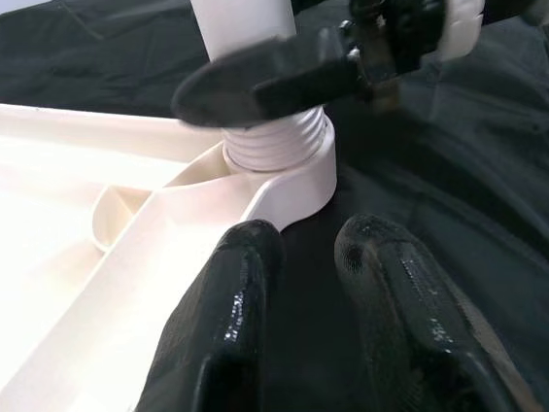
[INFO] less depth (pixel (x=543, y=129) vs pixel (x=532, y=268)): pixel (x=532, y=268)
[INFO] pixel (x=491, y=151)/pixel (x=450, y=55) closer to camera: pixel (x=450, y=55)
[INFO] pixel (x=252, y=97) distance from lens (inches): 6.0
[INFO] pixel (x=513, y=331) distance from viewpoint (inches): 6.7
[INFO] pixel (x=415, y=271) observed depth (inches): 2.7
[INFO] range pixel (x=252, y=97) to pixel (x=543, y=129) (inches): 7.8
